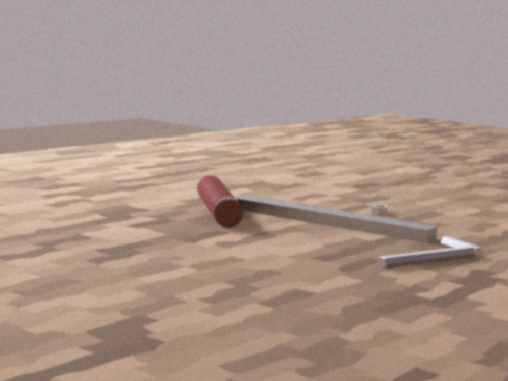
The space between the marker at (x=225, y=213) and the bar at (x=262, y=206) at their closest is 0.5 centimeters.
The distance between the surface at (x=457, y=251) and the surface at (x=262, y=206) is 14.6 centimeters.
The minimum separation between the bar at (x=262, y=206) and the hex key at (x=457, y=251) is 1.2 centimeters.
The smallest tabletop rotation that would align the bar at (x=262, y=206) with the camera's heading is 59°.
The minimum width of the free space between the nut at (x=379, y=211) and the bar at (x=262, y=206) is 4.1 centimeters.
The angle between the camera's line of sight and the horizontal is 10°.
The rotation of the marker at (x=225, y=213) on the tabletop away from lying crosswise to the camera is 80°.
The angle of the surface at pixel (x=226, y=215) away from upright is 0°.
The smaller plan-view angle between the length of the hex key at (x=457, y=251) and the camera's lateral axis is 33°.
